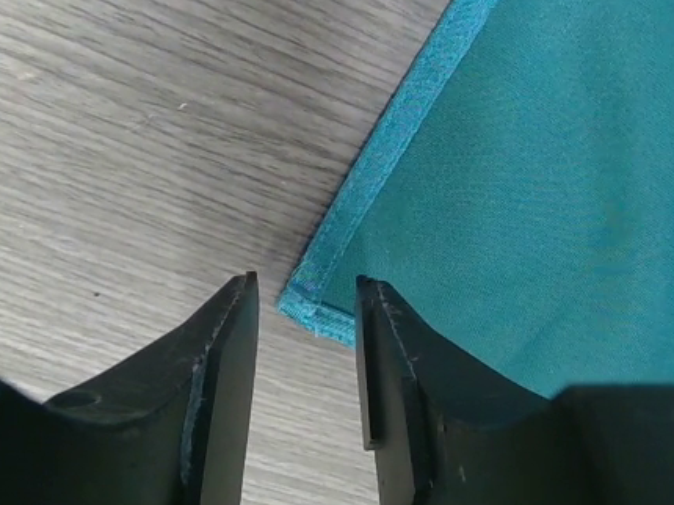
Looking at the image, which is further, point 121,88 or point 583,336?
point 583,336

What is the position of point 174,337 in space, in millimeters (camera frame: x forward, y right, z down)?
(103, -27, 14)

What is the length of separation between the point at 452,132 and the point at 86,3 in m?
0.087

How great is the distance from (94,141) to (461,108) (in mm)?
87

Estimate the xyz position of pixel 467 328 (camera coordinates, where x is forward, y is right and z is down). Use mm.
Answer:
(170, 36, 21)

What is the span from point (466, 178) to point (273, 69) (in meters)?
0.053

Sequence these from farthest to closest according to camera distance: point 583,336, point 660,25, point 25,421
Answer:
1. point 583,336
2. point 660,25
3. point 25,421

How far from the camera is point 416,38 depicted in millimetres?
135

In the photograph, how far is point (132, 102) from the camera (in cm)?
13.8

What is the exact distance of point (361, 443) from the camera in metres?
0.187

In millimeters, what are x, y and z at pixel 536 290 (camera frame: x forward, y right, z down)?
(166, 53, 10)

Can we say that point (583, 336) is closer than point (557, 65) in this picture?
No

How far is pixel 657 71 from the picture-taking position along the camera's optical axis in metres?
0.140

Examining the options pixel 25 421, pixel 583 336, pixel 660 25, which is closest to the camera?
pixel 25 421

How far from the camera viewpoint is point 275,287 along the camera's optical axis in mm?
162

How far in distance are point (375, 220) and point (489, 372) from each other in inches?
2.74

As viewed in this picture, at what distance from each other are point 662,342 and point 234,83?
136 mm

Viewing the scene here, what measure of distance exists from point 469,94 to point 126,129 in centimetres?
8.0

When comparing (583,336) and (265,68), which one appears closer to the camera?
(265,68)

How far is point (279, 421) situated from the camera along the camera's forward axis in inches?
7.16

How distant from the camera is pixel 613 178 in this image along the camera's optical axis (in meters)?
0.152

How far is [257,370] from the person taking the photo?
0.174 metres

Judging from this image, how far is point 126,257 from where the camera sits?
15.6 centimetres
